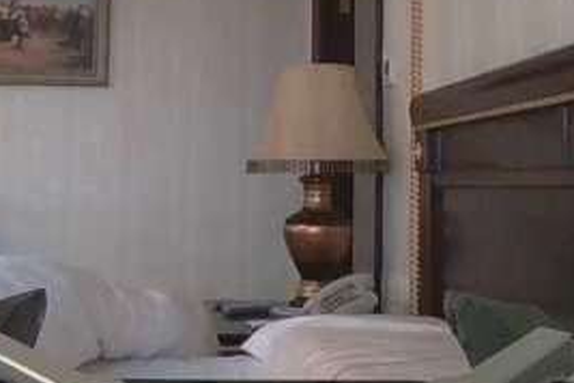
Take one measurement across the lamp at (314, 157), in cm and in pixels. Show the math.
Actual span ≈ 53.3 cm
Endpoints: (283, 74), (349, 249)
Apparent span = √((349 − 283)² + (249 − 74)²) = 187 px
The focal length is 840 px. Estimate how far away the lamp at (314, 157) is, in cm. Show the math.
Depth = focal length × actual span ÷ apparent span = 840 × 53.3 ÷ 187 = 239.4 cm
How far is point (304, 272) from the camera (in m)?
2.39
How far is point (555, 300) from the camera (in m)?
1.32
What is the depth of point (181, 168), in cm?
358.6
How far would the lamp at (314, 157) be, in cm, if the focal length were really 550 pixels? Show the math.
Depth = focal length × actual span ÷ apparent span = 550 × 53.3 ÷ 187 = 156.8 cm
